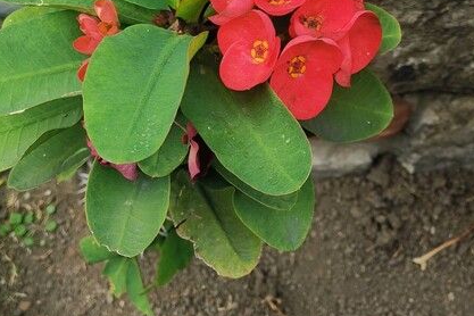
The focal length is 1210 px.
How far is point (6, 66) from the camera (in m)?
0.803
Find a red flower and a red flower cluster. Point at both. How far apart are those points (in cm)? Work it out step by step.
Red flower: at (96, 30), depth ≈ 79.4 cm
Red flower cluster: at (309, 27), depth ≈ 76.8 cm
Gap across the image ≈ 13.9 cm
Depth gap = 79.4 - 76.8 = 2.6 cm
Distance = sqrt(gap across the image^2 + depth gap^2) = sqrt(13.9^2 + 2.6^2) = 14.1 cm
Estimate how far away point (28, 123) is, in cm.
86.7
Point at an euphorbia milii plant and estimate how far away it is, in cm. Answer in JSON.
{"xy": [173, 57], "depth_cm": 76.8}
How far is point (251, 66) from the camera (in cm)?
75.9
